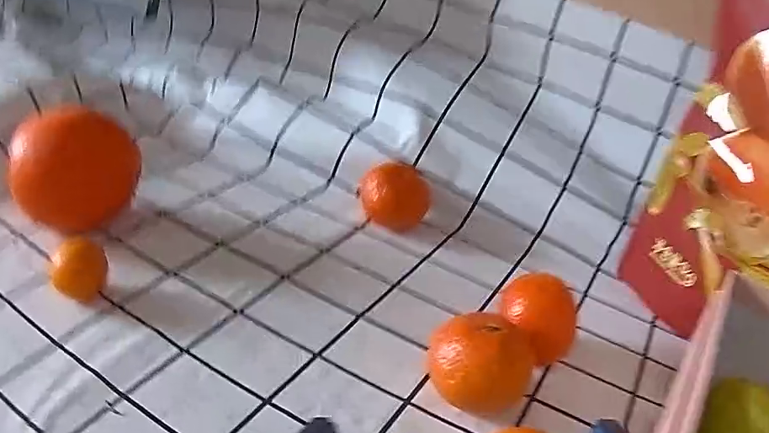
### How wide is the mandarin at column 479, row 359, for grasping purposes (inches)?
My estimate is 1.8 inches.

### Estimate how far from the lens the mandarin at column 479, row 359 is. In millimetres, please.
About 261 millimetres.

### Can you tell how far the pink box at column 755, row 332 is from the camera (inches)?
The camera is 12.5 inches from the pink box at column 755, row 332.

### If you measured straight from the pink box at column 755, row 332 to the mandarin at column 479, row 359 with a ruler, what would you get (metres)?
Approximately 0.164 metres.

